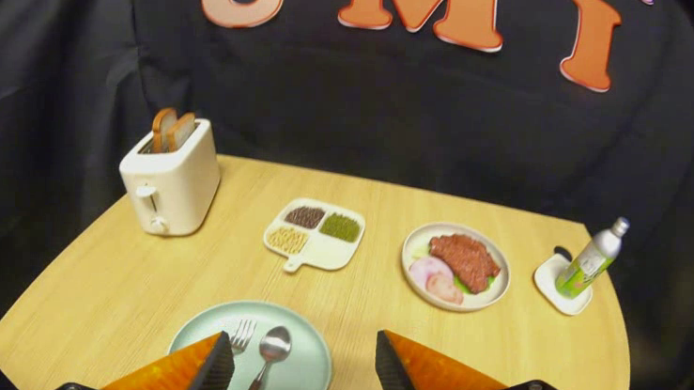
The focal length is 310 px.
> Please report the distance between the lens and pixel <245, 202>. Use a full sentence.
Seen from the camera, pixel <245, 202> lies at a depth of 62.8cm.
> I want to know how far pixel <128, 368> is from the camera. Tell me briefly.
The picture puts pixel <128, 368> at a depth of 26.0cm.
> How far off is the light wooden tabletop seen at <347, 190> from whoever took this picture? Use a full sentence.
The range from the camera to the light wooden tabletop seen at <347, 190> is 71.0cm.
> Tell me how far into the scene pixel <234, 103> sits, measured from the camera. Tell me briefly.
The range from the camera to pixel <234, 103> is 79.4cm.
